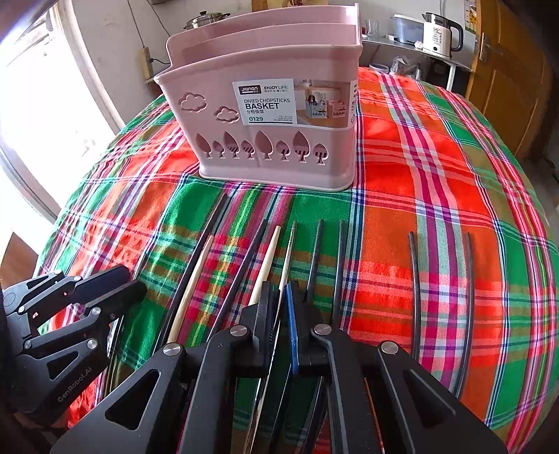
camera to point column 348, row 151 distance pls
(1) 0.141 meters (2) 0.252 meters
1
Give the depth of point column 355, row 187 relative to the camera.
(1) 0.158 meters (2) 0.261 meters
1
Distance of point column 241, row 72 from camera < 0.2 meters?
(1) Yes (2) No
1
Please report the distance between the lens and point column 161, row 254.
(1) 0.072 meters (2) 0.153 meters
2
What depth would a depth sensor at the camera report for point column 132, row 257?
(1) 0.083 meters (2) 0.158 meters (3) 0.300 meters
2
Give an estimate of the distance between point column 132, row 257 and point column 241, row 72.
(1) 0.168 meters (2) 0.061 meters (3) 0.101 meters
1
